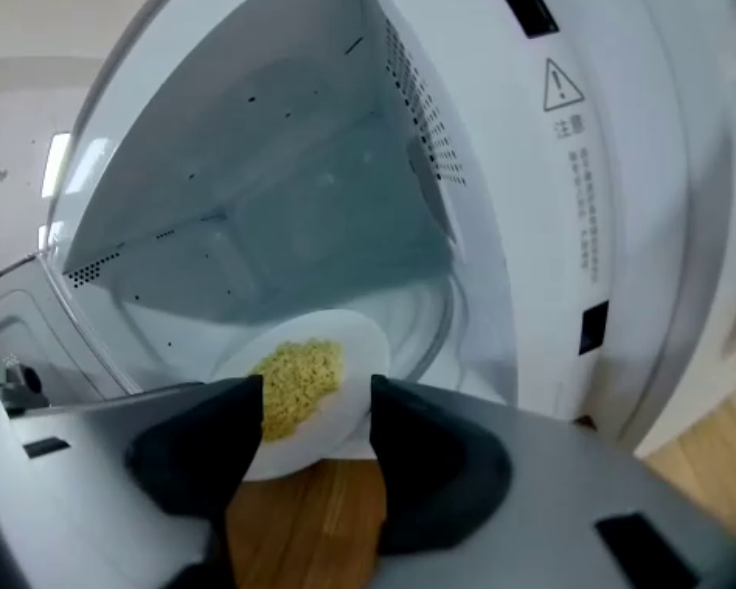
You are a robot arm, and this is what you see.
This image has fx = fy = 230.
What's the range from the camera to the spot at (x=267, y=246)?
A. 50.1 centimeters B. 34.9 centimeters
B. 34.9 centimeters
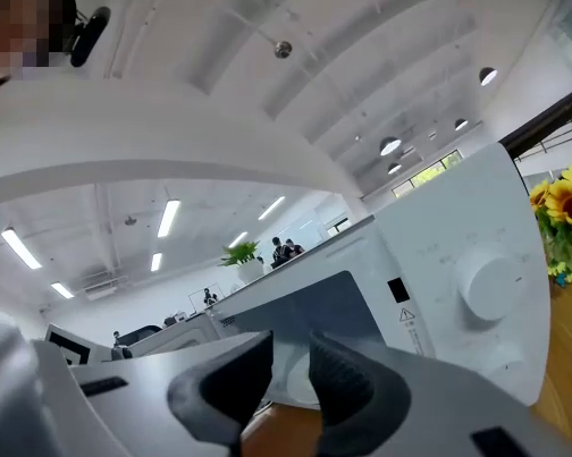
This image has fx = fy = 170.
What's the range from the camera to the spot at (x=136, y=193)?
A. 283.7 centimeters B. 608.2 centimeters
A. 283.7 centimeters
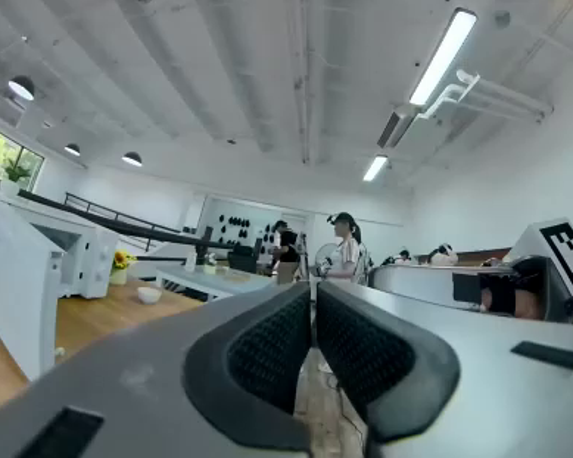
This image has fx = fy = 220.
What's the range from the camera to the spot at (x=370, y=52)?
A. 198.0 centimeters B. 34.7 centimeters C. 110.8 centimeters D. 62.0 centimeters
A. 198.0 centimeters
